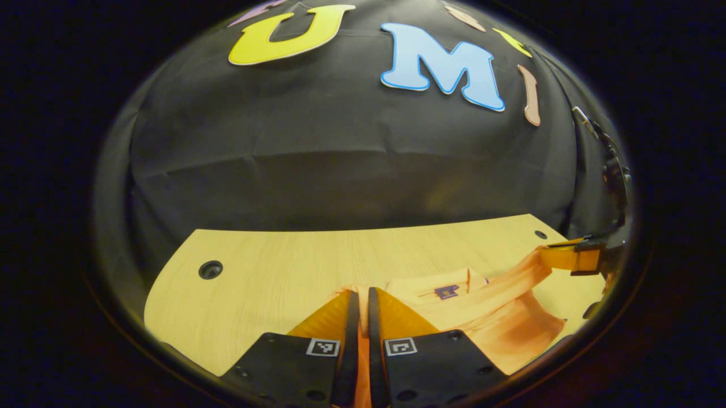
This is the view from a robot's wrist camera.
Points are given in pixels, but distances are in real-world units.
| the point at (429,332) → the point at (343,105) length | 438 millimetres |
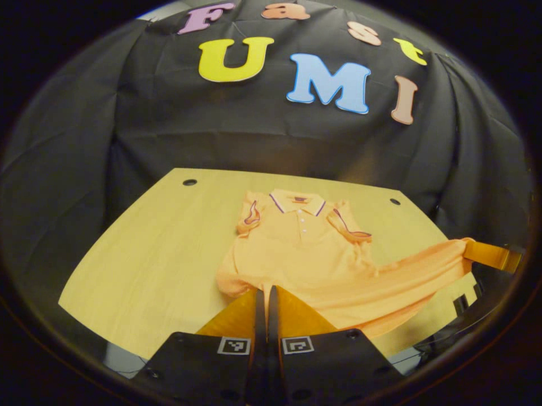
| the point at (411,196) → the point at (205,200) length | 1118 millimetres |
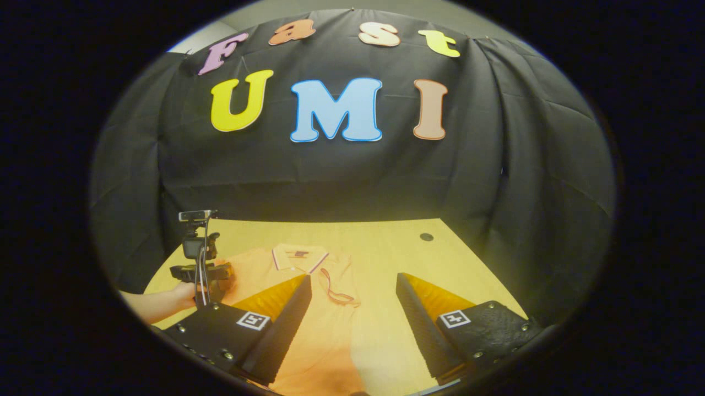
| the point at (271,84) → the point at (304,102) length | 190 millimetres |
